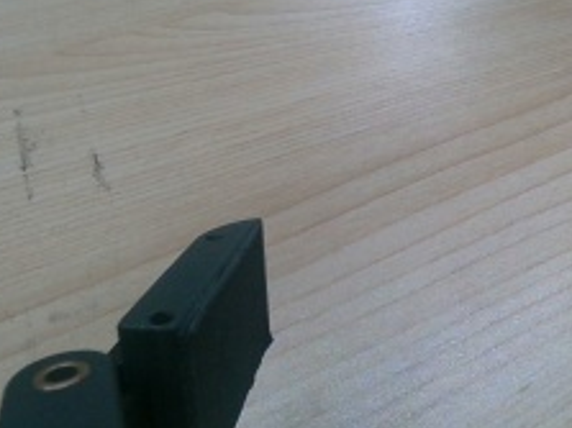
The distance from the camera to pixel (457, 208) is 0.173 m.
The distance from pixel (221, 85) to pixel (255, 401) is 0.118 m.
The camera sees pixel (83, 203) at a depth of 0.185 m.
